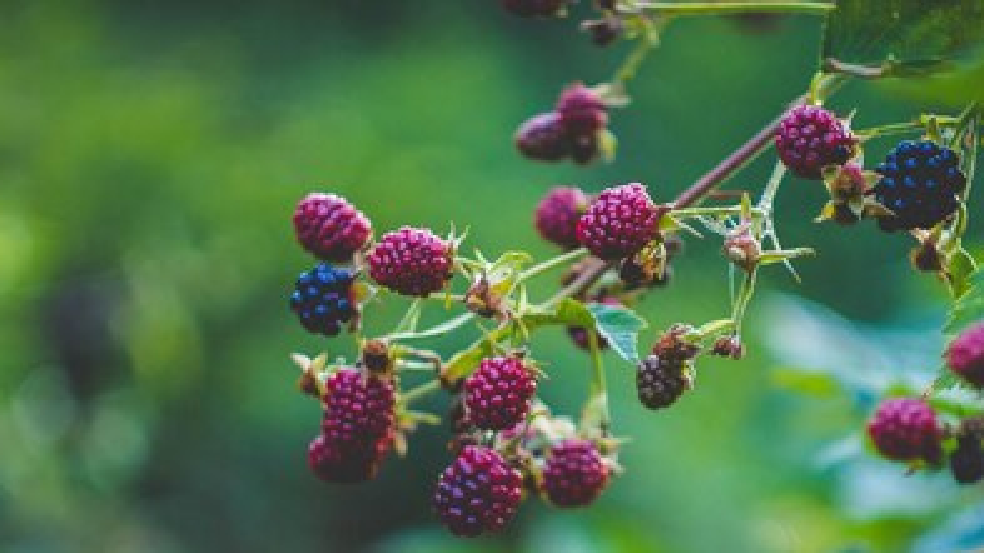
Query: Distance of the blackberry at (920, 186) from the lens? Tell me briefly.
Result: Seen from the camera, the blackberry at (920, 186) lies at a depth of 35.4 centimetres.
Query: Give me the width of the blackberry at (920, 186), please. Tell me briefly.
Result: The width across the blackberry at (920, 186) works out to 1.6 centimetres.
